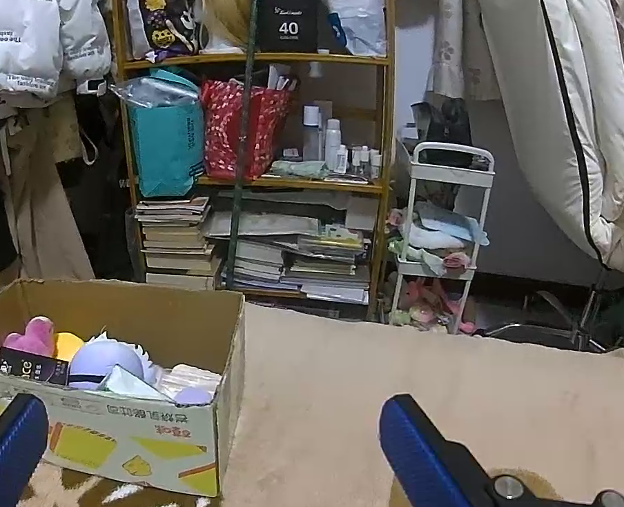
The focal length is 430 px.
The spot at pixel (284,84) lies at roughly 39.5 in from the camera.
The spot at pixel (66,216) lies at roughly 39.6 in from the camera.
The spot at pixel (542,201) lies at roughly 35.5 in from the camera.
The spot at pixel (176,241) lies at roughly 44.2 in from the camera.
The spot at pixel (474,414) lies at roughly 15.8 in from the camera.
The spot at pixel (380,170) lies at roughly 43.5 in from the camera.
